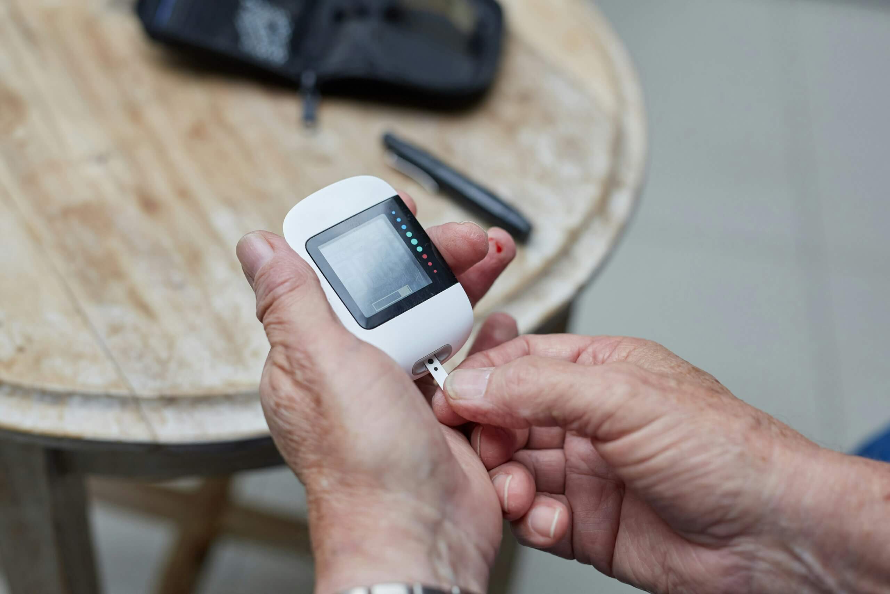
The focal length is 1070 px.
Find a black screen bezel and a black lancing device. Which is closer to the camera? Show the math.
Black screen bezel: at (422, 242), depth ~ 48.2 cm
Black lancing device: at (462, 188), depth ~ 55.7 cm
Depths: 48.2 < 55.7
Answer: black screen bezel
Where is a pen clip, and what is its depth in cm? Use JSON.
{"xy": [412, 172], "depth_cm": 57.1}
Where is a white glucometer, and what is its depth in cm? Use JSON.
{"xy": [382, 271], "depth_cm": 47.4}
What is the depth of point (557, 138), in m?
0.594
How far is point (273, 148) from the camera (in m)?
0.573
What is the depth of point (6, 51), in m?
0.589
